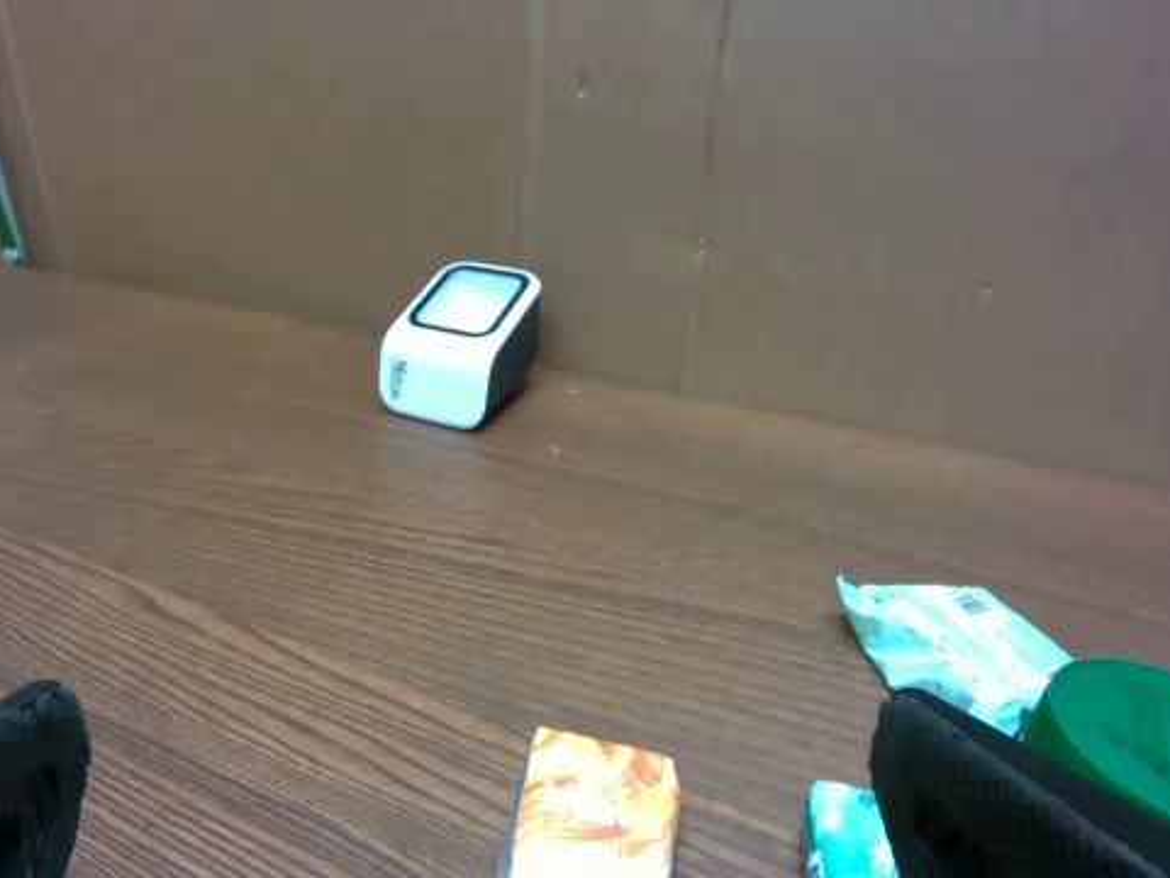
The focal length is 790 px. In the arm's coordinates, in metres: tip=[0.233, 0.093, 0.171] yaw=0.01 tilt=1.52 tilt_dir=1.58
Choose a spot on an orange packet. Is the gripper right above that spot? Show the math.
Orange packet: pixel (598, 791)
Spot straight below the gripper: below the image
Gap right in the image ~ 0.037 m
Gap up in the image ~ 0.114 m
Image right, in the arm's axes = (cos(yaw), sin(yaw)) = (cos(0.01), sin(0.01)) = (1.000, 0.010)
Image up, in the arm's axes = (-sin(yaw), cos(yaw)) = (-0.010, 1.000)
Move = gap right * image right + gap up * image up = 0.037 * (1.000, 0.010) + 0.114 * (-0.010, 1.000) = (0.036, 0.114) m
Goal = tip + move = (0.233, 0.093) + (0.036, 0.114) = (0.269, 0.207) m
Length of the move = sqrt(0.036**2 + 0.114**2) = 0.120 m
Lined up (within 0.02 m)? 0.120 >= 0.02, so no
